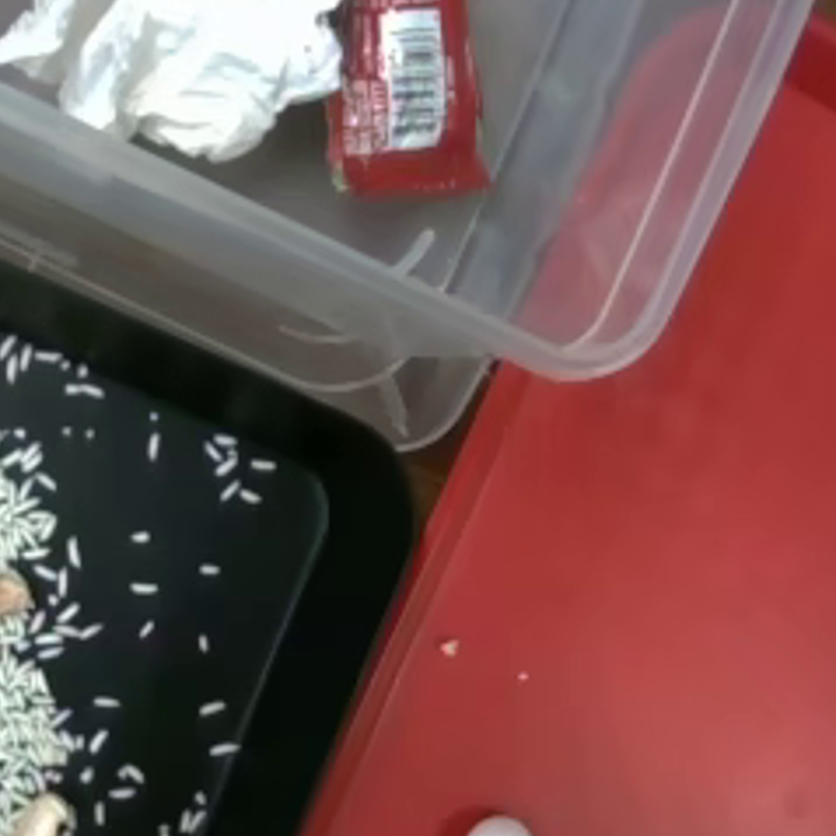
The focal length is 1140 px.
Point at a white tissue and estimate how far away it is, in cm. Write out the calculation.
Location: (176, 29)
Endpoints: (22, 13), (327, 13)
Size in the image = 327 − 22 = 305 px
Real size ≈ 6.9 cm
Distance = focal length × real size ÷ size in the image = 1140 × 6.9 ÷ 305 = 25.8 cm
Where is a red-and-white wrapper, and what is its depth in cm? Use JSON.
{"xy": [407, 99], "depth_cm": 27.9}
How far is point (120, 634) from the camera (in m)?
0.291
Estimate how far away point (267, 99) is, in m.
0.265
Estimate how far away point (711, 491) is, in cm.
33.3
